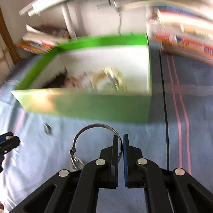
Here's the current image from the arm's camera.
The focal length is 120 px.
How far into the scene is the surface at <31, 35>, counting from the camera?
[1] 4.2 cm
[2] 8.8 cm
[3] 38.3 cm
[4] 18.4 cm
3
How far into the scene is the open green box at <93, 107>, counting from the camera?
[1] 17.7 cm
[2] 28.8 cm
1
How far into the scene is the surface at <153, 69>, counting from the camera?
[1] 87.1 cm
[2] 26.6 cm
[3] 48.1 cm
2
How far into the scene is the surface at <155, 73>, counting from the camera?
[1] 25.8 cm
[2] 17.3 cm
1
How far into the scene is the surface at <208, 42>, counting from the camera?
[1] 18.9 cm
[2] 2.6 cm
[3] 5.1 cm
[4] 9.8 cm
1
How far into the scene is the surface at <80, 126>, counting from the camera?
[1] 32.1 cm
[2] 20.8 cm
2
